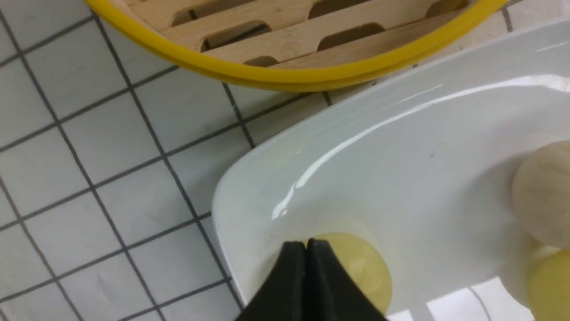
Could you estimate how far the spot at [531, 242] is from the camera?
The camera is 21.8cm from the spot at [531, 242].
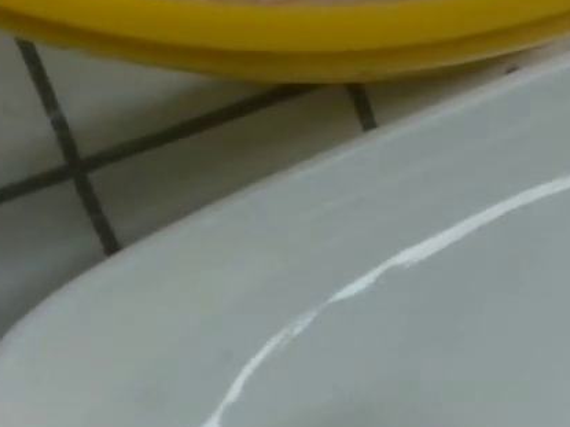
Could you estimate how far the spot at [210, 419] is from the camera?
The camera is 20.9cm from the spot at [210, 419].
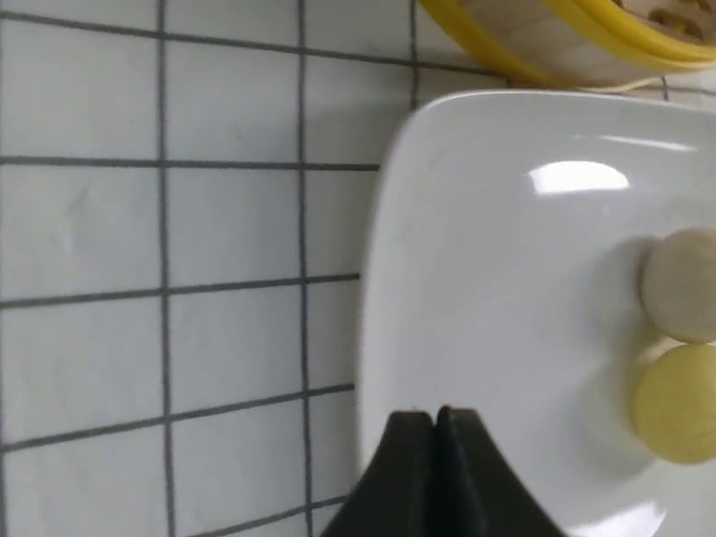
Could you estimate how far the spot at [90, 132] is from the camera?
The camera is 24.0cm from the spot at [90, 132].
